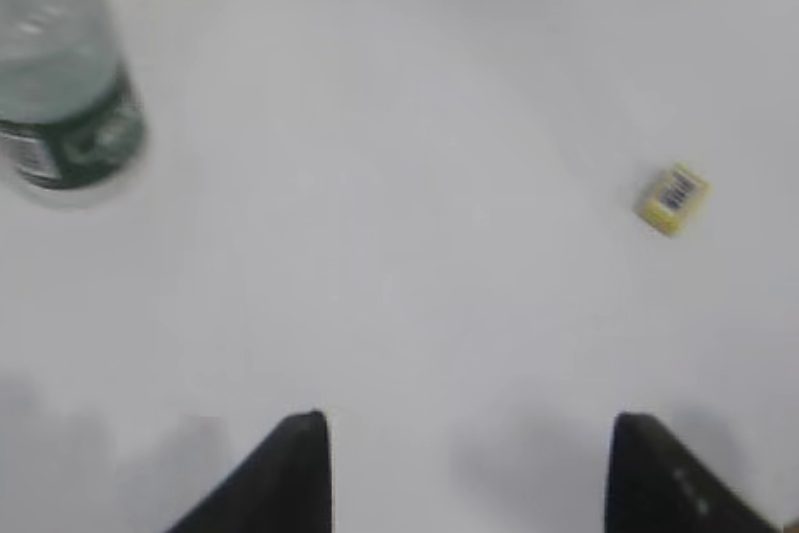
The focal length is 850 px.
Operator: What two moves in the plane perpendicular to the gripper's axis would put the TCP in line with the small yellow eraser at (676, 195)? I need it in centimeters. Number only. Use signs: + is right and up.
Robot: [10.6, -5.1]
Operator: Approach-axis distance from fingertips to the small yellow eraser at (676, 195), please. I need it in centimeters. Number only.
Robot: 30.0
